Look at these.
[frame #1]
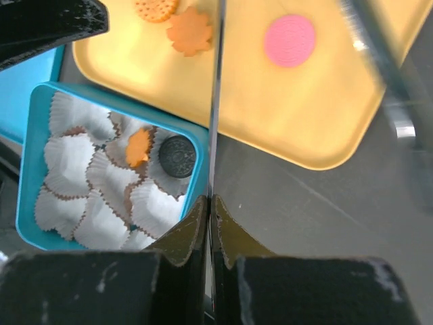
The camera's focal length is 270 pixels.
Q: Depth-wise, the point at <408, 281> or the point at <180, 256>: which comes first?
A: the point at <180, 256>
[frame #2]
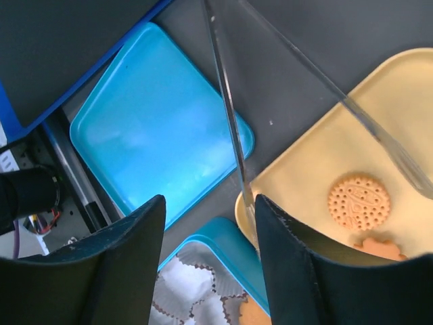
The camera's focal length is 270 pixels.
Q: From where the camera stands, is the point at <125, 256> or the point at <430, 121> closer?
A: The point at <125, 256> is closer to the camera.
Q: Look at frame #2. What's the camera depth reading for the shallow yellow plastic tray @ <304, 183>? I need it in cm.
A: 24.9 centimeters from the camera.
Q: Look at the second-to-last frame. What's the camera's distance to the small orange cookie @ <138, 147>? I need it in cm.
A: 27.9 centimeters, roughly.
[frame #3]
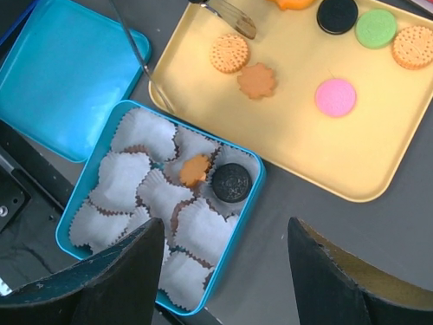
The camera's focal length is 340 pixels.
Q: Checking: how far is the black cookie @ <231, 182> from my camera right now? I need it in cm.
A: The black cookie @ <231, 182> sits about 38.0 centimeters away.
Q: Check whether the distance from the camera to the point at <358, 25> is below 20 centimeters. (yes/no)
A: No.
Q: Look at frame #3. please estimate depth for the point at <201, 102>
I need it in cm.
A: That's 41.4 centimeters.
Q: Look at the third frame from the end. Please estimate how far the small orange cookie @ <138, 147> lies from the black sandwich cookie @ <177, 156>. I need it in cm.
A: That's roughly 4.2 centimeters.
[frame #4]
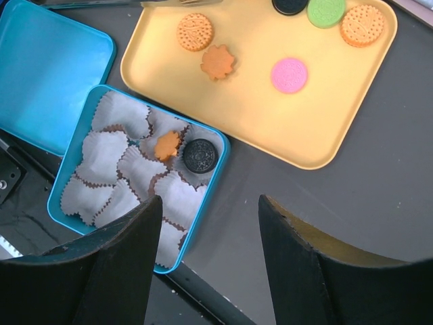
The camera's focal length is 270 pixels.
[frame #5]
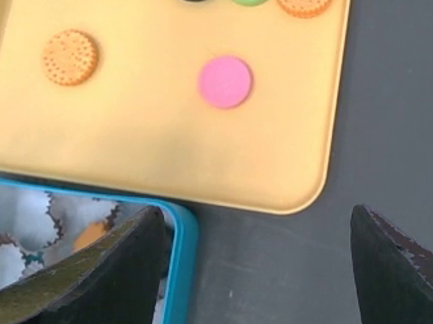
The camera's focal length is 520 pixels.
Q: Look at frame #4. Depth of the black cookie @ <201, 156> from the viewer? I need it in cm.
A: 34.0 centimeters, roughly.
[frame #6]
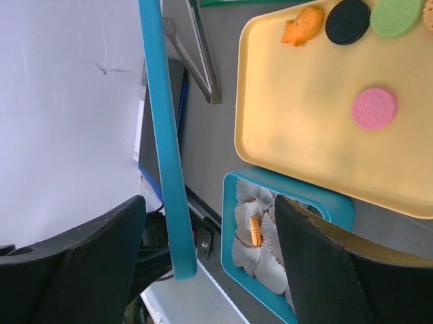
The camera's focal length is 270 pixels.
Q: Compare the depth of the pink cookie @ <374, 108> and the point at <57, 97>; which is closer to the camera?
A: The pink cookie @ <374, 108>, I think.
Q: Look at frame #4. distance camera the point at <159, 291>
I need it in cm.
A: 36.3 centimeters or so.
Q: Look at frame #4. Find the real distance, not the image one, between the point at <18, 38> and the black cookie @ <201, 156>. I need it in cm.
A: It's about 32.8 centimeters.
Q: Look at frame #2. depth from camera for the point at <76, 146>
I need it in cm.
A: About 34.3 centimeters.
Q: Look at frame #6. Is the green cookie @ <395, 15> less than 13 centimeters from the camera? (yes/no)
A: No.
